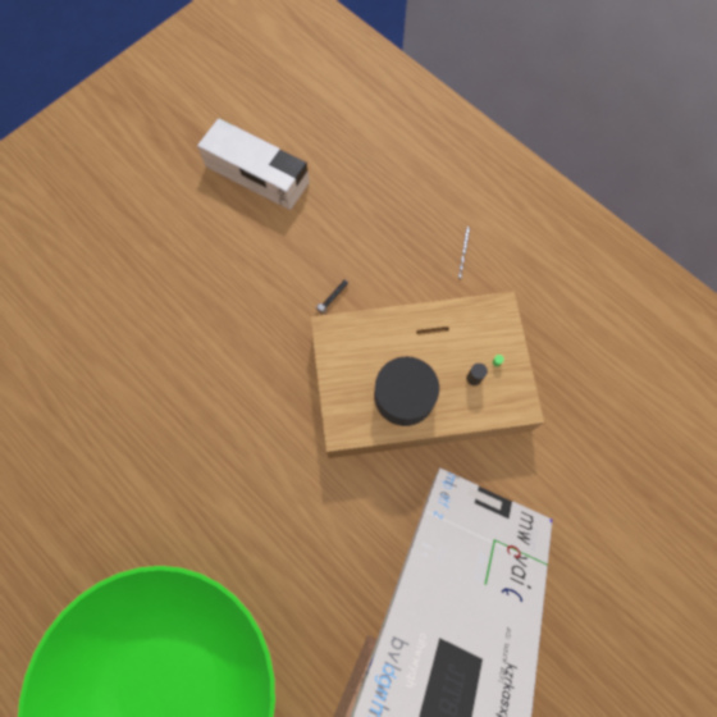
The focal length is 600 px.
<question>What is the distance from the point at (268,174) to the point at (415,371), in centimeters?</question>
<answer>23.0 cm</answer>
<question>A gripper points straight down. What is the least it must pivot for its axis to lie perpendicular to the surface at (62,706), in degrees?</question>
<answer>51°</answer>
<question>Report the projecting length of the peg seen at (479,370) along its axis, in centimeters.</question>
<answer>2.2 cm</answer>
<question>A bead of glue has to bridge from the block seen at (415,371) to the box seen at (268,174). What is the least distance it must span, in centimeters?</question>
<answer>12.3 cm</answer>
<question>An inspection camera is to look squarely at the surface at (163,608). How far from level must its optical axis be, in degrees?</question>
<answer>51°</answer>
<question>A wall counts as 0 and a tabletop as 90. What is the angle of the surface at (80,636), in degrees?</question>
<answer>37°</answer>
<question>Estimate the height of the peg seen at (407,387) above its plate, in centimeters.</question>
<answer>2.7 cm</answer>
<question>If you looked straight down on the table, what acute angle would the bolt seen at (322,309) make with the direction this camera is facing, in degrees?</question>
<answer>39°</answer>
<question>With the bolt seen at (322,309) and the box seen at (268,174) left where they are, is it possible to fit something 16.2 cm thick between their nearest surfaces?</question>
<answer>no</answer>
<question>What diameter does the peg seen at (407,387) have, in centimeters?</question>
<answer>4.8 cm</answer>
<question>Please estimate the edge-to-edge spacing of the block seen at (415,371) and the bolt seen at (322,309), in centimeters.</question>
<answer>1.3 cm</answer>
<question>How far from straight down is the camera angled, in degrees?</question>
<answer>18°</answer>
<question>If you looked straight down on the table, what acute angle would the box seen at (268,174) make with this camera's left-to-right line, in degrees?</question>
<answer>30°</answer>
